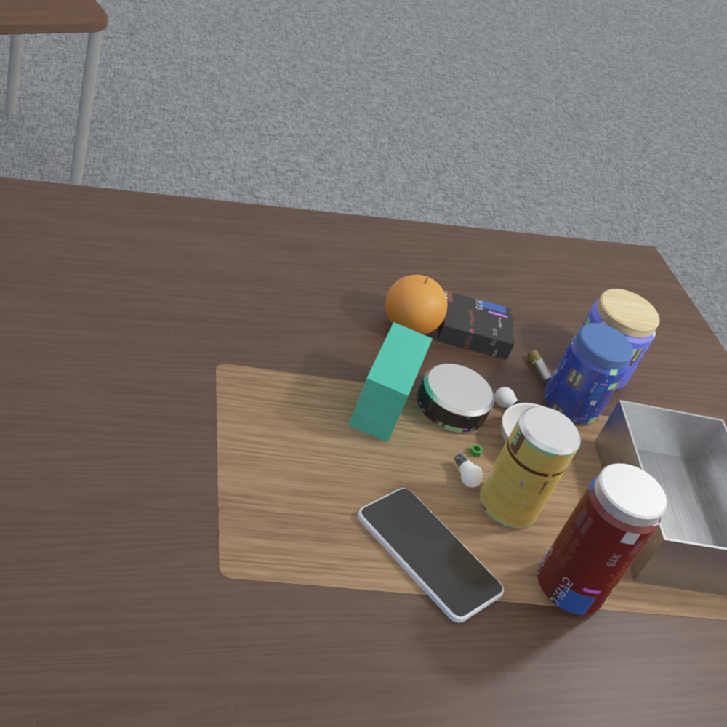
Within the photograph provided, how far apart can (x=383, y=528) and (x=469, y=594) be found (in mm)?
105

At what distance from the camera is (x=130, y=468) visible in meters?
1.06

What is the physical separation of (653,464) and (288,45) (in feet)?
8.28

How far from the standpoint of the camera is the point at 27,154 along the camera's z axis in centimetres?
262.3

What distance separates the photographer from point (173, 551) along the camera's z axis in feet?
3.28

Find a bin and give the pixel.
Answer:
(687,487)

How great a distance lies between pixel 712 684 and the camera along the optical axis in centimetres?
106.7

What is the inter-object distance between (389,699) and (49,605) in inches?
11.91

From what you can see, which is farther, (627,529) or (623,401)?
(623,401)

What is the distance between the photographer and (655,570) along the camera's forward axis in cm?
112.7

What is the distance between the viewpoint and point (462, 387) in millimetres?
1240

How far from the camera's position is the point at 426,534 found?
3.587 ft

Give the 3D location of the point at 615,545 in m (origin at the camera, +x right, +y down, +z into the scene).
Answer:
(0.233, 0.168, 1.009)

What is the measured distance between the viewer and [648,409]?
4.124ft

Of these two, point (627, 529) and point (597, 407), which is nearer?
point (627, 529)

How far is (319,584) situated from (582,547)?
0.820 ft

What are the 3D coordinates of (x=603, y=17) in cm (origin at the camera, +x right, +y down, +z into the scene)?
(98.8, -142.6, 449.9)
